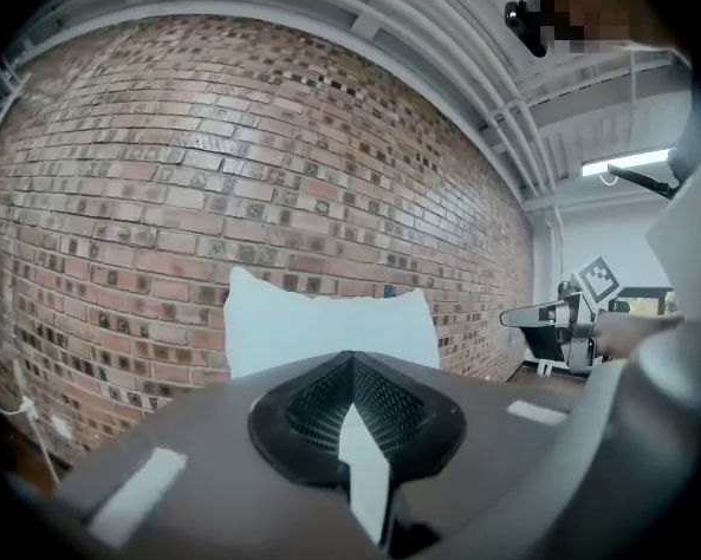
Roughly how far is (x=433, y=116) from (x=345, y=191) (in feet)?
3.117

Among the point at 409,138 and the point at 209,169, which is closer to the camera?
the point at 209,169

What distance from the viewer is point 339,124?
532 millimetres

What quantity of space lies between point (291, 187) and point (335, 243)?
8.67 inches

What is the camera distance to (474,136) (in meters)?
1.091

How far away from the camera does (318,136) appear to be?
1.637ft

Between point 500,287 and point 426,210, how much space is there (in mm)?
1123

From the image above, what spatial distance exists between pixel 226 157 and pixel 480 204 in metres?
1.471

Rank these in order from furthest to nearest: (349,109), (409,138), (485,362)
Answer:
(485,362) > (409,138) > (349,109)

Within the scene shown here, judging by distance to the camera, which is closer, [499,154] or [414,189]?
[414,189]

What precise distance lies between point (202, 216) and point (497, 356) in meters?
2.208

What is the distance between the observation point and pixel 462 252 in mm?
917

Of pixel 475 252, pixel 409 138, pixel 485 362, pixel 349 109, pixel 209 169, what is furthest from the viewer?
pixel 485 362

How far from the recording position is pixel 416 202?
2.372 feet

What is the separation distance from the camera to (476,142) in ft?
3.622

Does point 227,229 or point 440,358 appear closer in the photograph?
point 227,229

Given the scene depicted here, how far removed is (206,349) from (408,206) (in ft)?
2.839

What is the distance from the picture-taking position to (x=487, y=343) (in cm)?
118.0

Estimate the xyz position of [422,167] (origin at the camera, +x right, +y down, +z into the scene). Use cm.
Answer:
(35.7, -55.0, 74.4)

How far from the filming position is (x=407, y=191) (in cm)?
69.3

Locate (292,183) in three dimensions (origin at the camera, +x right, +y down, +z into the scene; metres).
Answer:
(-0.174, -0.288, 0.476)

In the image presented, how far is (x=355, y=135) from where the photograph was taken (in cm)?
56.4

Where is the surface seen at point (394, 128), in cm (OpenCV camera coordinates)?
(20.7, -70.6, 65.6)
